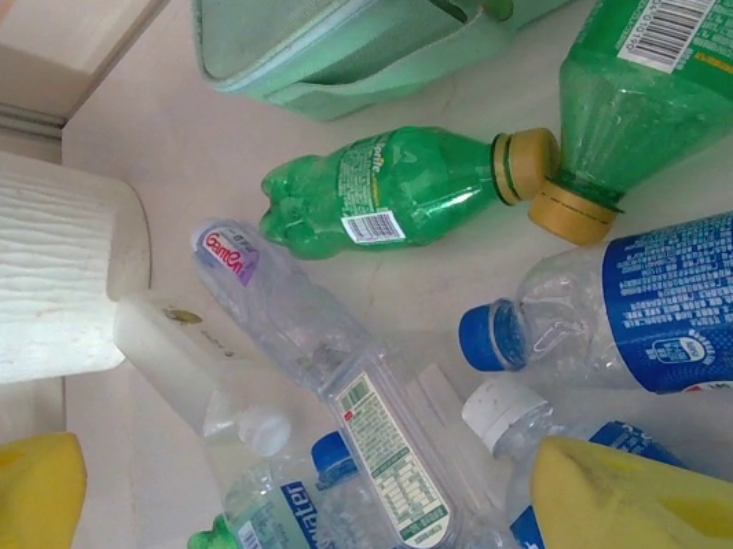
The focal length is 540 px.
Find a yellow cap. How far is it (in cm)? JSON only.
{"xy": [571, 216], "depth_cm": 20.2}
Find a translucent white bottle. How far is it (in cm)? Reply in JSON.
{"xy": [504, 412], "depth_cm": 21.5}
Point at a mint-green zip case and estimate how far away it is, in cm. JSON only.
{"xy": [323, 28], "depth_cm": 24.7}
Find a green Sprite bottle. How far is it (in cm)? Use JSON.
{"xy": [394, 189], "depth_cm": 25.0}
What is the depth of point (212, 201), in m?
0.473
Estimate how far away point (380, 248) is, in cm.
27.9
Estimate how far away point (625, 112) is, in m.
0.182
